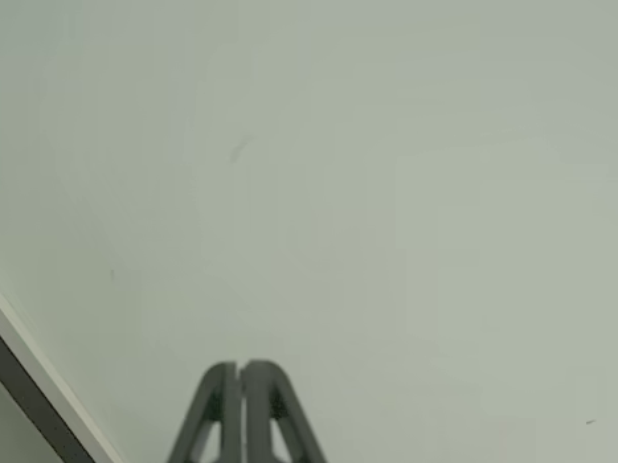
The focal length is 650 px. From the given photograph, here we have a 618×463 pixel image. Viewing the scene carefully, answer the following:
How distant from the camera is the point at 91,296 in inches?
25.59

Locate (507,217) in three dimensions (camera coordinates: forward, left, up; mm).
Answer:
(602, -173, 10)

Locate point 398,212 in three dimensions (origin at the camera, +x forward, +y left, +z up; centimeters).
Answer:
(60.2, -7.9, 1.6)

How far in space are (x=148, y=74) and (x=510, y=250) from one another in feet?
1.163

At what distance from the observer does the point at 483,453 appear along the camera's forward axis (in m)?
0.722

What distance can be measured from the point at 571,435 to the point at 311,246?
0.359 metres

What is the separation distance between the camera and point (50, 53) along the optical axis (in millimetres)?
547

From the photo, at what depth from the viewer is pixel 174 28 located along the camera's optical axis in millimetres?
537

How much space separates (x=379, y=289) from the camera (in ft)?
2.087

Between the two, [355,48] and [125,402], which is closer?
[355,48]

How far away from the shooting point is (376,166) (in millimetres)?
584

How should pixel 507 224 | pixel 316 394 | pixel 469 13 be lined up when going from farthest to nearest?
pixel 316 394 → pixel 507 224 → pixel 469 13

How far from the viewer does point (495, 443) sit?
71.4cm

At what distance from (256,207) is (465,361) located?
0.876ft

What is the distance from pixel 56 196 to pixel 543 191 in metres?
0.438

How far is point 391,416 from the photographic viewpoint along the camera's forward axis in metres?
0.703

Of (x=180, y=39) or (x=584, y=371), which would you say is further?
(x=584, y=371)

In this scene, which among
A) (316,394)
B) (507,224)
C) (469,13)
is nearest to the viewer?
(469,13)

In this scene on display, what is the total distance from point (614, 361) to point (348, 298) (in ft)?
0.887

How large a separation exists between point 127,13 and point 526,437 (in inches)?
22.79

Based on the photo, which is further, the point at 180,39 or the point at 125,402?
the point at 125,402

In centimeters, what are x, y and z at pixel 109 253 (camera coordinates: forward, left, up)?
(62.7, 19.7, -2.0)

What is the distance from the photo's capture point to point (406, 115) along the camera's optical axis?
0.566 meters
